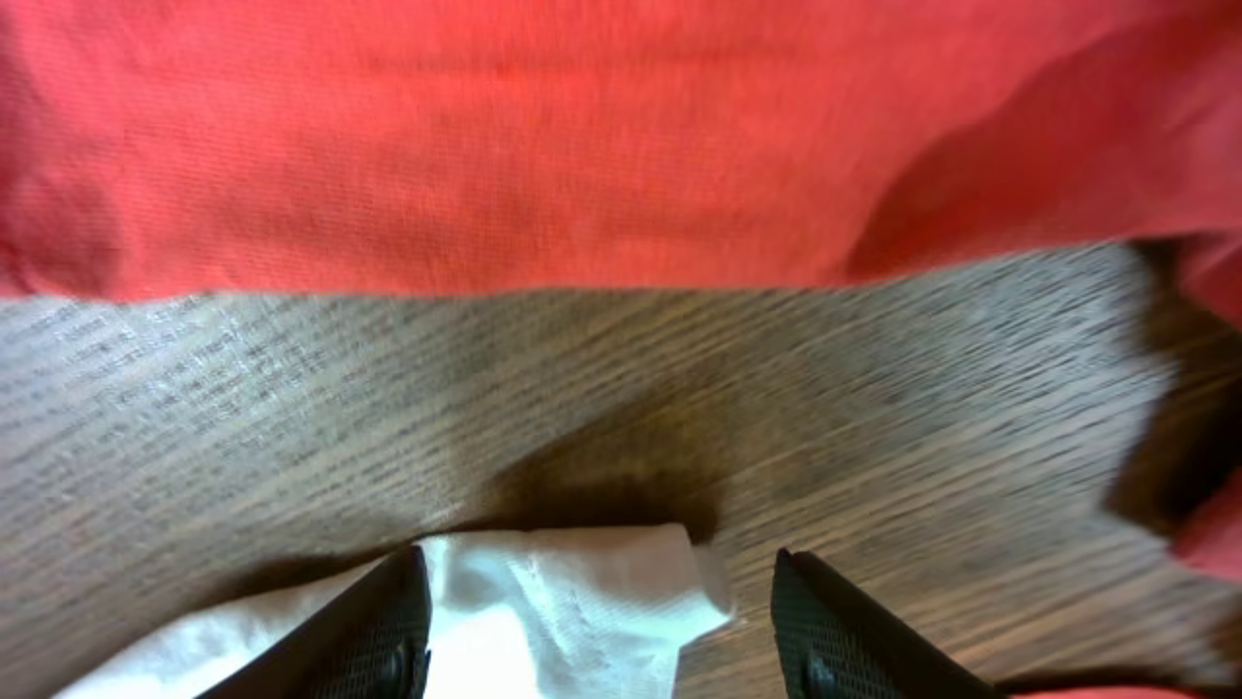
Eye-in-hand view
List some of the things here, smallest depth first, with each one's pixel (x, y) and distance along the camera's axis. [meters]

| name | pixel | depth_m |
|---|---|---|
| red cloth | [150, 148] | 0.088 |
| white cloth | [554, 614] | 0.107 |

